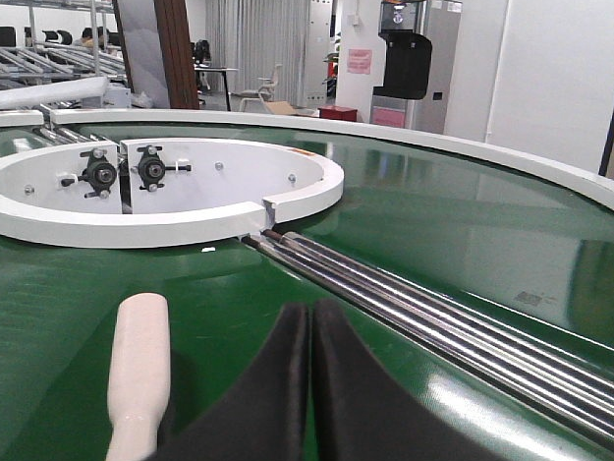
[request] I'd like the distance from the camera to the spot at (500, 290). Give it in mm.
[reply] 577
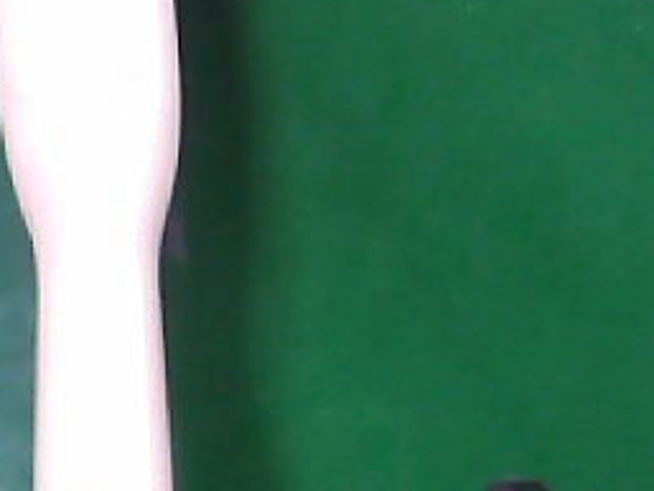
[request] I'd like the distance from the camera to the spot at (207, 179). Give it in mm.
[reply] 313
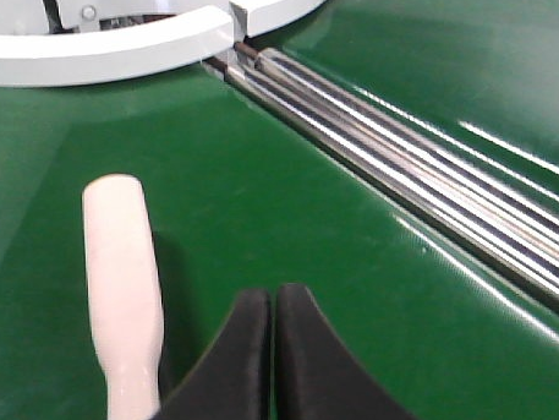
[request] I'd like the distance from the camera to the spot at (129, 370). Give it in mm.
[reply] 283
